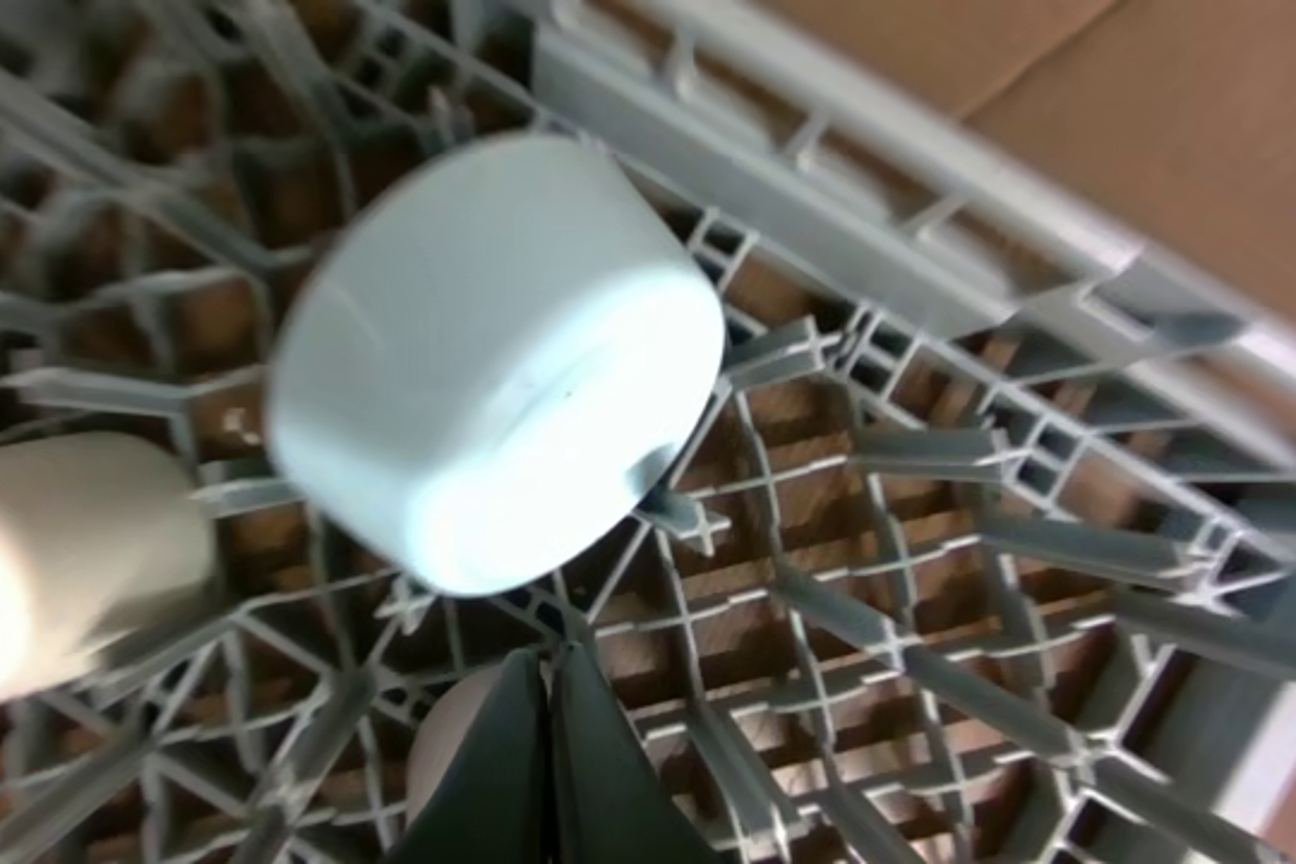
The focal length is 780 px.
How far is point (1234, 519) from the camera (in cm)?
26.1
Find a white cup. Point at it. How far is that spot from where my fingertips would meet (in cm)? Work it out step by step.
Where the fingertips would meet: at (531, 714), depth ≈ 9.5 cm
White cup: at (500, 356), depth ≈ 15.6 cm
Ahead = object depth − fingertip depth = 15.6 − 9.5 = 6.1 cm
Right of the fingertips ≈ -0.6 cm
Down from the fingertips ≈ -4.9 cm
Total distance = √(ahead² + right² + down²) = √(6.1² + (-0.6)² + (-4.9)²) = 7.8 cm
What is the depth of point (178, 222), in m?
0.202
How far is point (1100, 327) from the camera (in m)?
0.208
